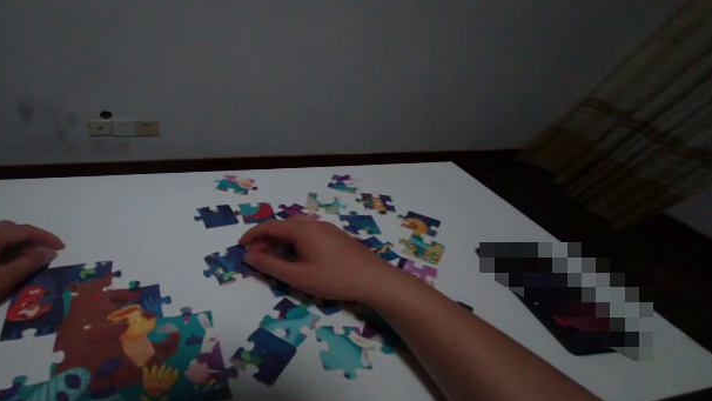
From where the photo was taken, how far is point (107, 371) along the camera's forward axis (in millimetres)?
245

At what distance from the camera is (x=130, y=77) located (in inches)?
45.40

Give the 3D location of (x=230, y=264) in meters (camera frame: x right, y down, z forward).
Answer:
(-0.132, 0.089, 0.365)

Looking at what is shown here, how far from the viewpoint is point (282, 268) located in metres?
0.330

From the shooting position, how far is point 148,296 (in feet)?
1.021

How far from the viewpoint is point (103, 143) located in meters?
1.151

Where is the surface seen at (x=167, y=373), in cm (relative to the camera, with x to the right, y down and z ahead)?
(-14.9, 18.5, 26.2)

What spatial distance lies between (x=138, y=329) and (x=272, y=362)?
12.4cm

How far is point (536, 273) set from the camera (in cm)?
47.6

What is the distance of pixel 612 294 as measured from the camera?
461mm

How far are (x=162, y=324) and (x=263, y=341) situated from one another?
0.308ft

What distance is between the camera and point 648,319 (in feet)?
1.504

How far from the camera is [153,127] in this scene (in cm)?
124.1

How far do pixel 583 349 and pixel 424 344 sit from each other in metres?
0.190

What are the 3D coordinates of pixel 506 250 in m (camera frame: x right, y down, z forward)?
(0.169, 0.080, 0.510)
